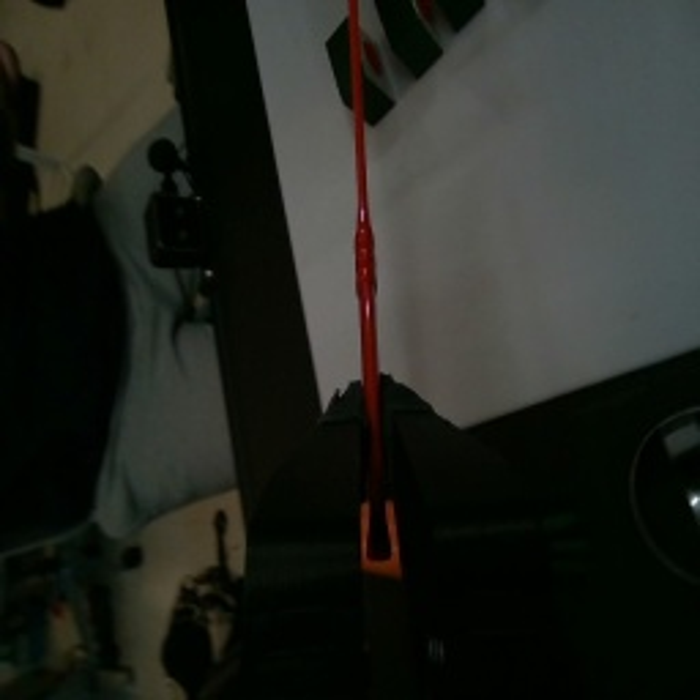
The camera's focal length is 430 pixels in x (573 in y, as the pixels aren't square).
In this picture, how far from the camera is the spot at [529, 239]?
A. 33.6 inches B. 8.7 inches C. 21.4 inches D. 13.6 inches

B.

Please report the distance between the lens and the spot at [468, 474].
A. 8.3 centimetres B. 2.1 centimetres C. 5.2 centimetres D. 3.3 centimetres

A.

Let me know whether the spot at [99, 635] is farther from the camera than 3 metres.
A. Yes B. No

B.

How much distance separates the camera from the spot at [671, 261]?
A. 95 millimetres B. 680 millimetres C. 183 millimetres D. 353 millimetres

C.

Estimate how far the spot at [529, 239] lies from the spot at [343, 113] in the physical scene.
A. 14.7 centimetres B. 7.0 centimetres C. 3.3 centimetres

A.

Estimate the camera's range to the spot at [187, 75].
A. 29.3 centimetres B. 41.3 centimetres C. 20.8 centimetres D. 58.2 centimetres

B.

